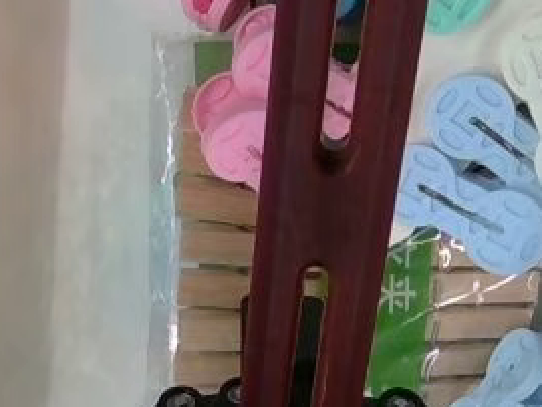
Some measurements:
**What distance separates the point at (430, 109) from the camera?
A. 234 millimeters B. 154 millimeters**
A.

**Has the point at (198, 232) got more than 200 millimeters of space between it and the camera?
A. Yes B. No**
A.

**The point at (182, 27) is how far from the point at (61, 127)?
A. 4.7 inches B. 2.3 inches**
B.

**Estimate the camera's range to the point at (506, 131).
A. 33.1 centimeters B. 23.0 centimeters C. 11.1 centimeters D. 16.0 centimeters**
B.

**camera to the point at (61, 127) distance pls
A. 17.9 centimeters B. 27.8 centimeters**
B.

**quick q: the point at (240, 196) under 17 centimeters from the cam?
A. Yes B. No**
B.

